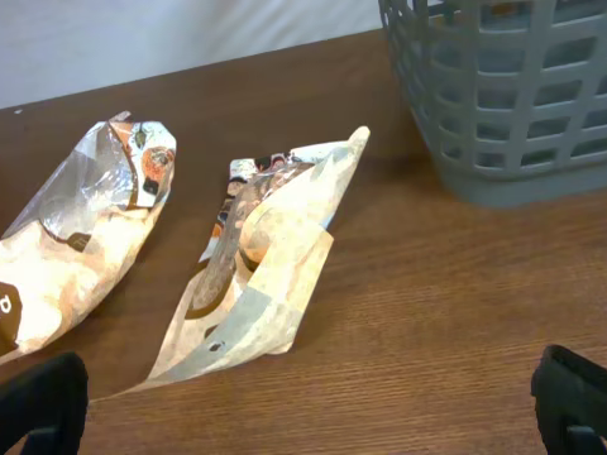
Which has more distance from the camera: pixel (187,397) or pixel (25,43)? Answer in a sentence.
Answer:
Of pixel (25,43) and pixel (187,397), the more remote from the camera is pixel (25,43).
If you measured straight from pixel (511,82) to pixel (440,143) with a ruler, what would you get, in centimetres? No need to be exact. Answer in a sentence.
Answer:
The real-world distance between pixel (511,82) and pixel (440,143) is approximately 8cm.
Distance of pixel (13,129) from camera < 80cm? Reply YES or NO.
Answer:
YES
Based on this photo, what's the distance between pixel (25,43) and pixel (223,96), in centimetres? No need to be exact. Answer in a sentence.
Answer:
The 3D distance between pixel (25,43) and pixel (223,96) comes to 30cm.
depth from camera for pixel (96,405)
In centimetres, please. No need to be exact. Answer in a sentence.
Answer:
Looking through the camera, pixel (96,405) is about 8cm away.
